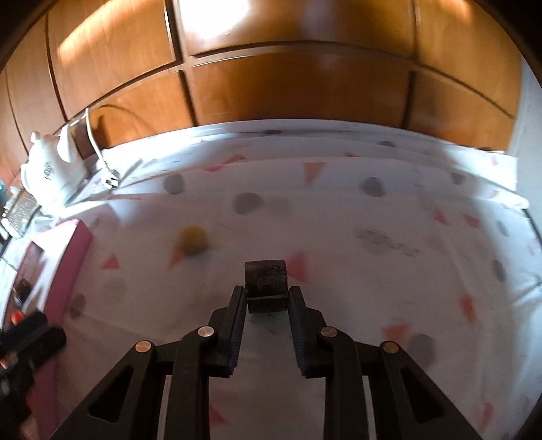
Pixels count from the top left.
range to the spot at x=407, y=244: 16.2 centimeters.
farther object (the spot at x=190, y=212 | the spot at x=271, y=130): The spot at x=271, y=130.
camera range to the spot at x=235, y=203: 21.1 centimeters.
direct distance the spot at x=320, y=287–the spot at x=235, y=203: 11.9 centimeters.
